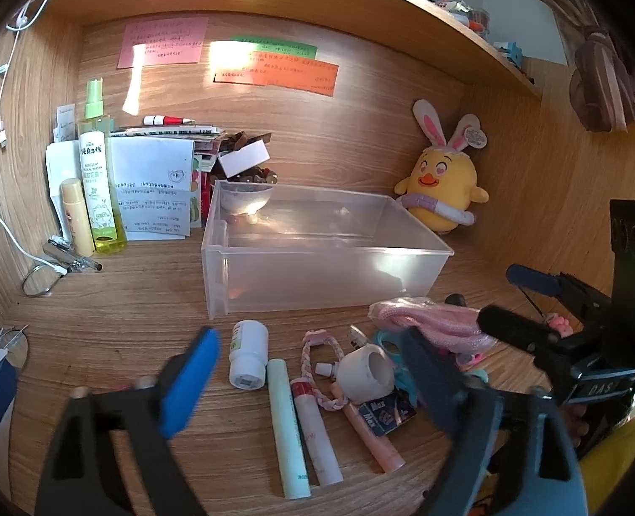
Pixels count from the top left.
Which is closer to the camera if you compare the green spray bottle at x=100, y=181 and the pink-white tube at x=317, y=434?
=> pink-white tube
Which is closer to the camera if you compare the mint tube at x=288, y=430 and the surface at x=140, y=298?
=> mint tube at x=288, y=430
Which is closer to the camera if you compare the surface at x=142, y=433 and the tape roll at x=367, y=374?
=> surface at x=142, y=433
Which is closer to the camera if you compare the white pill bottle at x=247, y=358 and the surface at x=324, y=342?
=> white pill bottle at x=247, y=358
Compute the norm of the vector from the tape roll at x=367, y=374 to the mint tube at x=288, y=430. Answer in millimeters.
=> 63
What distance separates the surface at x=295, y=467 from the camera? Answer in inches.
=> 4.6
